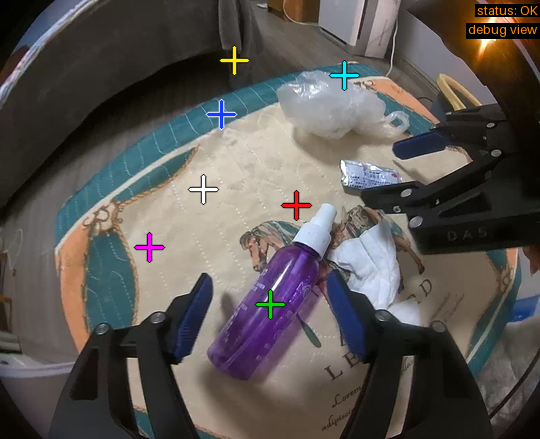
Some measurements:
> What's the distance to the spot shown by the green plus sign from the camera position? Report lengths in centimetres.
10.9
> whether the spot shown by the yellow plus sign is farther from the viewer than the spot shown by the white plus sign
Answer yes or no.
yes
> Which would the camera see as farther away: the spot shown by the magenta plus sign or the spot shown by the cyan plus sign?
spot shown by the cyan plus sign
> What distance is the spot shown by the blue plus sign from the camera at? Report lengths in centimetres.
18.0
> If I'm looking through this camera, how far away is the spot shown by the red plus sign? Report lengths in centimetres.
15.8
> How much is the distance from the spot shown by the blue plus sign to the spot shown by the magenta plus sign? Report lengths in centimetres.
13.8
